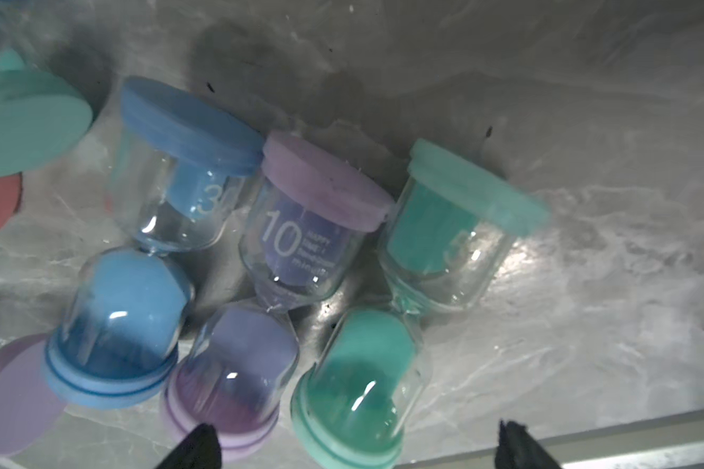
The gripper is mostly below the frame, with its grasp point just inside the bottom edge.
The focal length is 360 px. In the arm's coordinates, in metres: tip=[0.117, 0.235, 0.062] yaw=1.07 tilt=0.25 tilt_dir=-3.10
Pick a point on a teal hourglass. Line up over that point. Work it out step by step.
Teal hourglass: at (365, 370)
Spot straight below the gripper: (367, 378)
Error right in the picture ~ -0.001 m
Error up in the picture ~ 0.002 m
Picture right, in the arm's axes = (cos(yaw), sin(yaw)) = (cos(1.07), sin(1.07)) = (0.480, 0.877)
Picture up, in the arm's axes = (-sin(yaw), cos(yaw)) = (-0.877, 0.480)
Move = error right * picture right + error up * picture up = -0.001 * (0.480, 0.877) + 0.002 * (-0.877, 0.480) = (-0.002, 0.000) m
New position = tip + move = (0.117, 0.235) + (-0.002, 0.000) = (0.115, 0.235) m
Length of the move = sqrt((-0.002)**2 + 0.000**2) = 0.002 m
Lined up before moving (within 0.02 m)? 0.002 < 0.02, so yes
